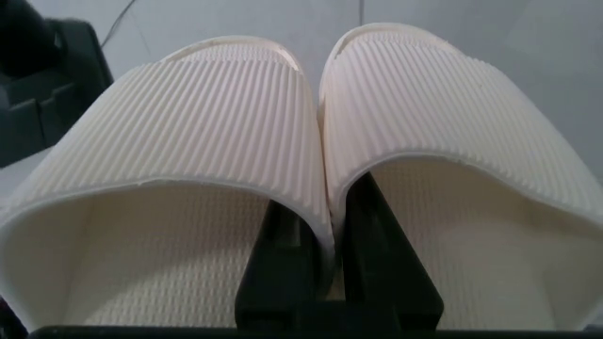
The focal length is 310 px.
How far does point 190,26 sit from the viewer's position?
0.944 metres

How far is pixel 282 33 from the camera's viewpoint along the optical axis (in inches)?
32.86
